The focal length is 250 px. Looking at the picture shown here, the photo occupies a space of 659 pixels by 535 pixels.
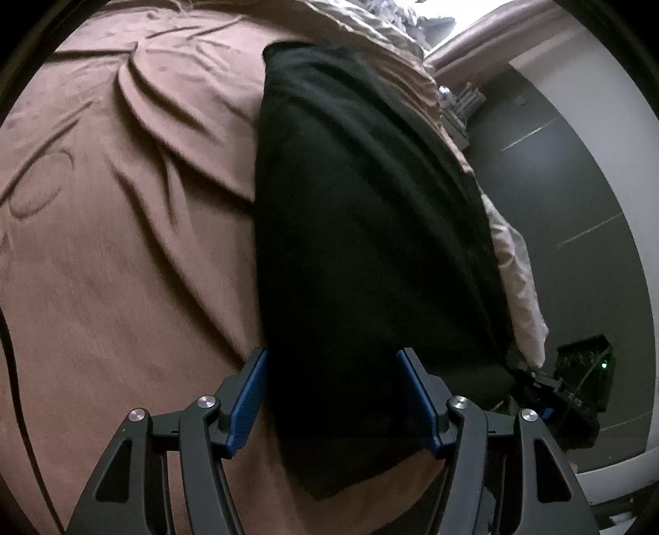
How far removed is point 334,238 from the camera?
115mm

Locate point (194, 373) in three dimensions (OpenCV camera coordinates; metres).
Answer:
(-0.066, 0.043, 0.105)

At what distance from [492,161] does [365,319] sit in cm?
168.6

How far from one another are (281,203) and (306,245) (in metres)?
0.025

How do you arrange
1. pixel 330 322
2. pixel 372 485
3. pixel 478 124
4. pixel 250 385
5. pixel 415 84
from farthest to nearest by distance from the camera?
pixel 478 124 → pixel 415 84 → pixel 372 485 → pixel 330 322 → pixel 250 385

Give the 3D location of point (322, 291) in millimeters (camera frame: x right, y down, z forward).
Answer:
(-3, 3, 109)

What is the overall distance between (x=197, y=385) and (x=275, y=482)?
69 millimetres

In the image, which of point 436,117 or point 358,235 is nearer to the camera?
point 358,235

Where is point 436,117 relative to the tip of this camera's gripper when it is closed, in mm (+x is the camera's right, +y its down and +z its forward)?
(335, -561, 486)

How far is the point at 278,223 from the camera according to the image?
11.5cm

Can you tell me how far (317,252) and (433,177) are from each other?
0.352ft

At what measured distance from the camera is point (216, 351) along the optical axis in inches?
4.52

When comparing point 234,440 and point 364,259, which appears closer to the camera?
point 234,440

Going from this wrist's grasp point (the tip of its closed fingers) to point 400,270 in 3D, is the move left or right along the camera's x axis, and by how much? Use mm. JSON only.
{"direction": "right", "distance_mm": 38}

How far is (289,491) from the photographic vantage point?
107 millimetres

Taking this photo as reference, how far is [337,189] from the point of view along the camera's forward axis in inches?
4.72

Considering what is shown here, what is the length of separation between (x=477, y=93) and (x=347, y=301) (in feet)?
6.007

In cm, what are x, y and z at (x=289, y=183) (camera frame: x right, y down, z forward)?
(-2.0, -4.9, 11.6)

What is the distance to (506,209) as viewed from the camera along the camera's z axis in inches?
46.71

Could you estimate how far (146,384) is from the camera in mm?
88

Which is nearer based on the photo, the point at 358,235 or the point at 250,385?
the point at 250,385

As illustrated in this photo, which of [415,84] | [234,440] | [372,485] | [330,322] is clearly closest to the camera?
[234,440]

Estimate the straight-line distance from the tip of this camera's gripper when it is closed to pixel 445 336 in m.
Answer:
0.068

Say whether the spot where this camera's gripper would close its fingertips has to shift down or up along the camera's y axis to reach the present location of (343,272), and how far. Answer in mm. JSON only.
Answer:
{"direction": "up", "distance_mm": 40}

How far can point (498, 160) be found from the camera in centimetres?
117.8

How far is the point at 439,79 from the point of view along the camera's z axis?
41.66 inches

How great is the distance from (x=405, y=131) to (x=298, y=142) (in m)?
0.088
